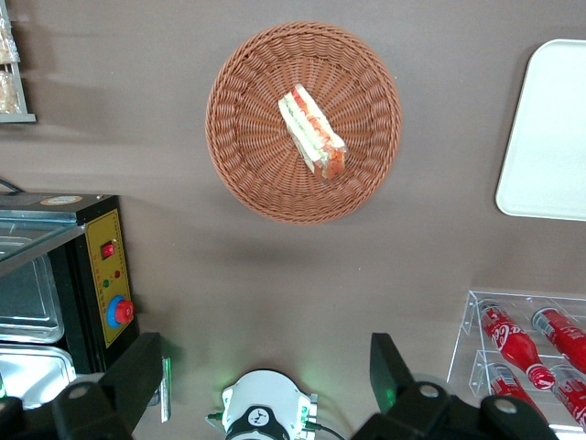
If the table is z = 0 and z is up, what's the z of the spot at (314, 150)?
0.126 meters.

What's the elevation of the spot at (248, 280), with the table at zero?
0.000 meters.

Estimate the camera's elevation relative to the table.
0.602 meters.

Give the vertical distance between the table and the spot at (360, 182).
0.033 meters.

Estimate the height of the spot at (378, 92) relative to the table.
0.035 meters.

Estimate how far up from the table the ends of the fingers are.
0.465 meters.

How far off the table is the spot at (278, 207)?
0.043 meters.

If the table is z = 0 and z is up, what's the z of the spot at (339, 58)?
0.023 meters.

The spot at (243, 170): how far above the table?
0.024 meters.

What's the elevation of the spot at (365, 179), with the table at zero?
0.037 meters.

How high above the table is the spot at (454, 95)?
0.000 meters.

